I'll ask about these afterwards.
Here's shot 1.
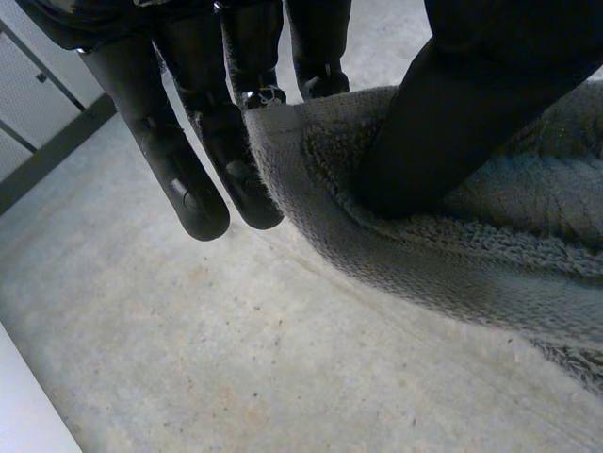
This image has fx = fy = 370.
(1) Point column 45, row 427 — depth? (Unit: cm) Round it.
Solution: 71 cm
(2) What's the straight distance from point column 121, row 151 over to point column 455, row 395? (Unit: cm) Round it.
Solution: 113 cm
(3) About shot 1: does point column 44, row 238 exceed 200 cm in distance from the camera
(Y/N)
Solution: N
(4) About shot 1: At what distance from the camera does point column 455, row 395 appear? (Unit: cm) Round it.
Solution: 62 cm
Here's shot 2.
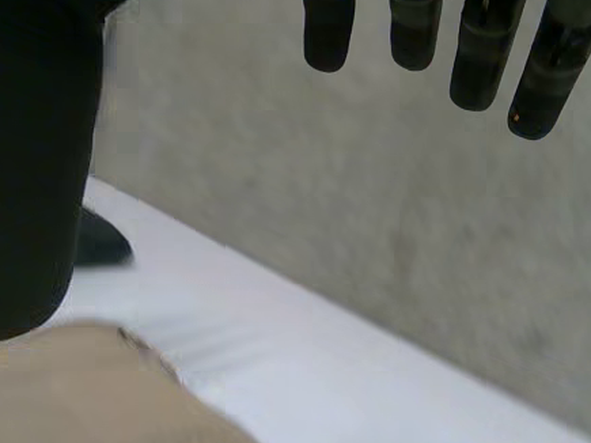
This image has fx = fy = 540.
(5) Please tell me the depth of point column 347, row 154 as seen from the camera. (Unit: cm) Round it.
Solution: 69 cm
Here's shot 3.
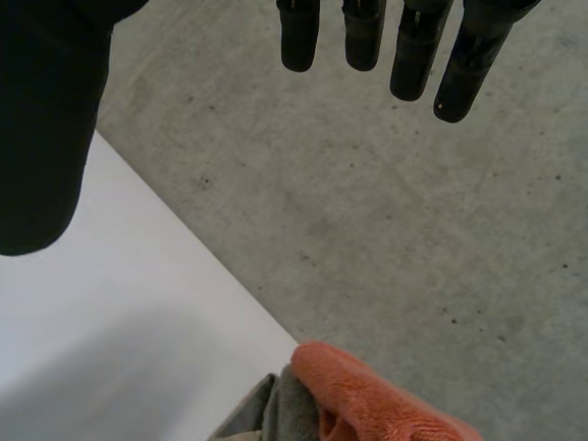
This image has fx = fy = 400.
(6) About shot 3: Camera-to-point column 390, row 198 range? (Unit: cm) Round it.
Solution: 62 cm
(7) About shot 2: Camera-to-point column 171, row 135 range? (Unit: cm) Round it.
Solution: 86 cm
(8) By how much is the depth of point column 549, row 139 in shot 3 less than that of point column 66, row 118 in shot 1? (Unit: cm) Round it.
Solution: 60 cm
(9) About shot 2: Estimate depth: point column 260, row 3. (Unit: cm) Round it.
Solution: 76 cm
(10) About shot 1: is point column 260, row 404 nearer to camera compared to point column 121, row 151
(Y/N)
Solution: Y
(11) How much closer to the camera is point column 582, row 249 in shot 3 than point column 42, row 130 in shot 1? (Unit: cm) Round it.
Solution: 56 cm
